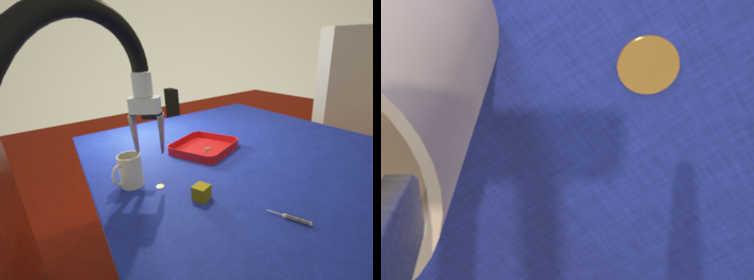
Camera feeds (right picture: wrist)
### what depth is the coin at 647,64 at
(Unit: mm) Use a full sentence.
The coin at 647,64 has a depth from the camera of 213 millimeters.

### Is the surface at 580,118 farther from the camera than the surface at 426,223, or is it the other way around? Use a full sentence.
Of the surface at 580,118 and the surface at 426,223, the one sitting further away is the surface at 580,118.

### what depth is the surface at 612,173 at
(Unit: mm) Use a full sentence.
The camera is separated from the surface at 612,173 by 242 millimeters.

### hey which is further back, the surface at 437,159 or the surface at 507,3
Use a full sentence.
In terms of distance to the camera, between the surface at 437,159 and the surface at 507,3 the larger belongs to the surface at 507,3.

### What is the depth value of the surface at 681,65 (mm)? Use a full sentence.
The surface at 681,65 has a depth from the camera of 216 millimeters.

